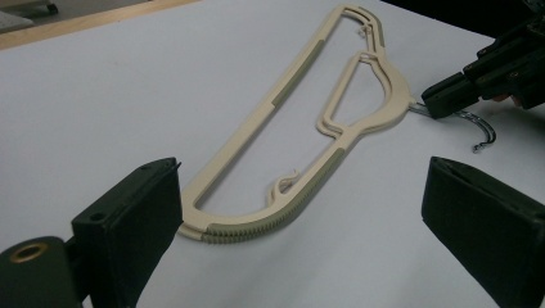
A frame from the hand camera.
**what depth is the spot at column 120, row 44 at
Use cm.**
32.7

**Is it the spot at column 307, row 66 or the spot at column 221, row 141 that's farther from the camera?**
spot at column 307, row 66

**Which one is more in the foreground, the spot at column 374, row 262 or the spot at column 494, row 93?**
spot at column 374, row 262

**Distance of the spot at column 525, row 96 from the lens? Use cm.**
22.3

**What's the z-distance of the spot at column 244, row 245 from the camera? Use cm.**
17.2

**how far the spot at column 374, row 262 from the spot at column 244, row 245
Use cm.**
8.1

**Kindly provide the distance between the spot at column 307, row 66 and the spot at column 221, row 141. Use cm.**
15.4

